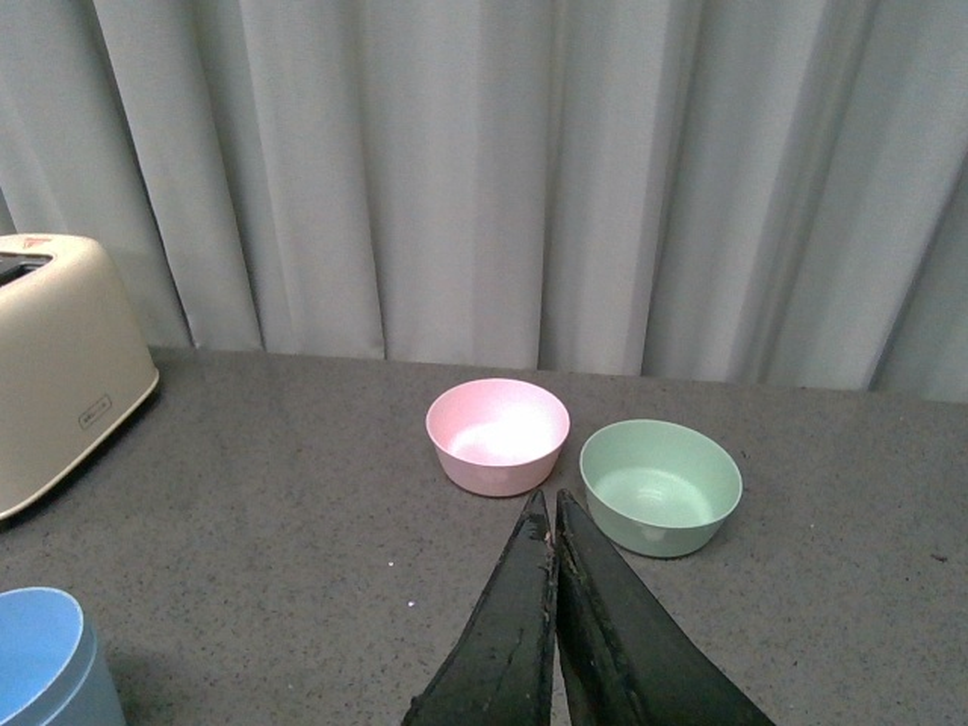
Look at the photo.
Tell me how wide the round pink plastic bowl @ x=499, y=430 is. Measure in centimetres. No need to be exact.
The round pink plastic bowl @ x=499, y=430: about 11 centimetres.

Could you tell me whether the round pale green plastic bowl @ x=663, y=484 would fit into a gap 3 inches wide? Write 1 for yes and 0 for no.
0

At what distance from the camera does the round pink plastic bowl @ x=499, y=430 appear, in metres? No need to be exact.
Approximately 0.56 metres.

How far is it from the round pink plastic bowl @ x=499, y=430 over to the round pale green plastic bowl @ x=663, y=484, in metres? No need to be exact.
Best guess: 0.15 metres.

